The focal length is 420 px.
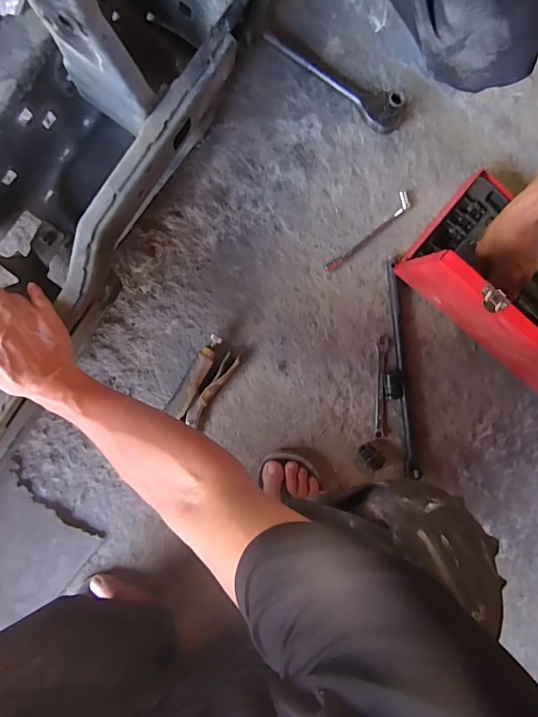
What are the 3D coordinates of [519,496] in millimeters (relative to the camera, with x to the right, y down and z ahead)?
(423, 232, 715)

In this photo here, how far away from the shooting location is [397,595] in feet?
0.764

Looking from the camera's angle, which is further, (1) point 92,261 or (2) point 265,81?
(2) point 265,81

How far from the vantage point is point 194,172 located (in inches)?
25.03

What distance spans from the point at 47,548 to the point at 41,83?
24.83 inches

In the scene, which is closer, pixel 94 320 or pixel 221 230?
pixel 94 320

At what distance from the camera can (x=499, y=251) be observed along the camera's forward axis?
564 mm

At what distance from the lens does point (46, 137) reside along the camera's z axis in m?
0.565

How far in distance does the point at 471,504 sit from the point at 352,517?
1.621ft

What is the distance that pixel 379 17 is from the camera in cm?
62.9

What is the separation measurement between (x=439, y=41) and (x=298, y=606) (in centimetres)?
49.6

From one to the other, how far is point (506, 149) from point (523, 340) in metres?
0.358

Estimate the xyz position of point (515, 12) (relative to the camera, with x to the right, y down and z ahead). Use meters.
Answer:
(0.211, -0.297, 0.364)

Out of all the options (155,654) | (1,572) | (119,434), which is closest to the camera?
(119,434)

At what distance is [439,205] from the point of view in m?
0.665

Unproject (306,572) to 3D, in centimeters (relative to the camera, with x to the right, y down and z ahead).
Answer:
(2.3, 13.4, 26.6)

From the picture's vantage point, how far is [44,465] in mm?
639

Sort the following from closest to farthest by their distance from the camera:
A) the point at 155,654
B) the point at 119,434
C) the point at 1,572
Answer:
the point at 119,434 < the point at 155,654 < the point at 1,572

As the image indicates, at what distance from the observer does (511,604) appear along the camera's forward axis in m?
0.720

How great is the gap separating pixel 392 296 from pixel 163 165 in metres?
0.379

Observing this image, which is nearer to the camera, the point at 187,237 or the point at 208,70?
the point at 208,70

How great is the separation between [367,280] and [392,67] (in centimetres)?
32.4

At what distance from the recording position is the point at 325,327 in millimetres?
661
